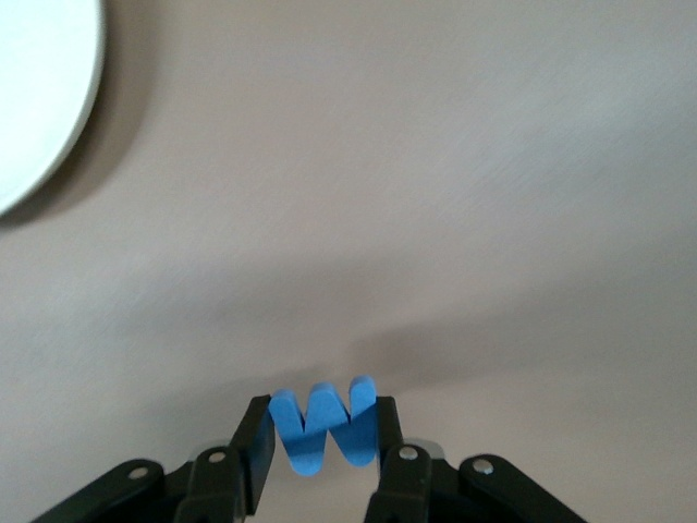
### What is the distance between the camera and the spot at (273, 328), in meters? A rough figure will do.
It's about 0.22 m away.

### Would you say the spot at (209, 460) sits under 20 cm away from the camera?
yes

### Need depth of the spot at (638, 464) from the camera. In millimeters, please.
The spot at (638, 464) sits about 208 mm away.

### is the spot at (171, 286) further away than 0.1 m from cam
yes

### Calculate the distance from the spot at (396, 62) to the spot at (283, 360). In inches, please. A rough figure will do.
I get 6 in.

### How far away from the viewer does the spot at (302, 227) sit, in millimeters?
About 211 mm.

